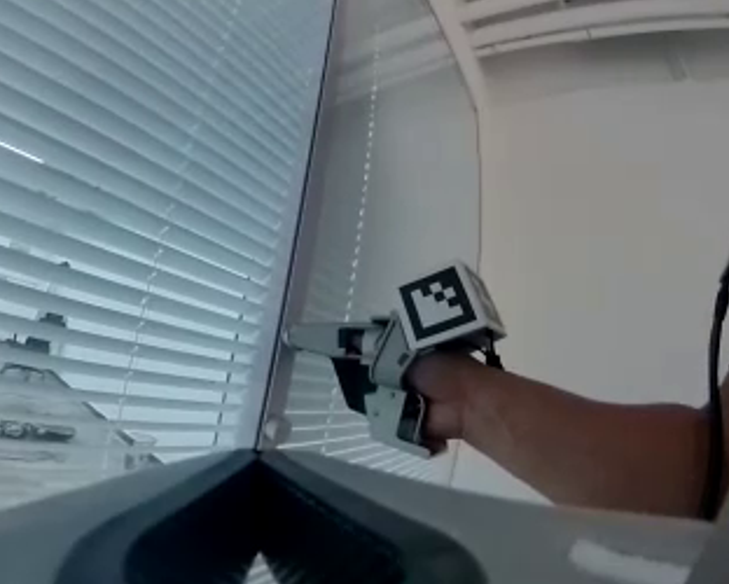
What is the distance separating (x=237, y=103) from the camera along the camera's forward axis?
37.9 centimetres

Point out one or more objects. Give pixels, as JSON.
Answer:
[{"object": "white wall", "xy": [601, 213]}]

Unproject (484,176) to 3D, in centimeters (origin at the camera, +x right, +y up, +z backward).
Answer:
(51.9, 47.5, -148.4)

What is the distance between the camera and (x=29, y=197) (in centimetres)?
18.1

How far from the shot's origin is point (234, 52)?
37.2cm

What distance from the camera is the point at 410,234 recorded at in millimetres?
825

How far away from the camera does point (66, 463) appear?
20.9cm

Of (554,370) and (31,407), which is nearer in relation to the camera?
(31,407)

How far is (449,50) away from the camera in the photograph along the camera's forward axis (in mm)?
1230

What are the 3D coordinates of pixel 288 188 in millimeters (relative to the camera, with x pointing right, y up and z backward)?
(-99, 143, -463)

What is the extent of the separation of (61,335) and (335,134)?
50.2 centimetres

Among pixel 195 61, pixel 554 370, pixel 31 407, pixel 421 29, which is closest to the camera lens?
pixel 31 407

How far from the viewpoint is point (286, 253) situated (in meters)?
0.457

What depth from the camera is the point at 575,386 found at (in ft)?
3.905

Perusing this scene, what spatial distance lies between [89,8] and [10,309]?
28.9cm

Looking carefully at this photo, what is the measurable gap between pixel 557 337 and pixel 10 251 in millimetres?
1442

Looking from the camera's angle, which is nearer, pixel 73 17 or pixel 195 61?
pixel 73 17

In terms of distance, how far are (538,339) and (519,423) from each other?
1.119 metres
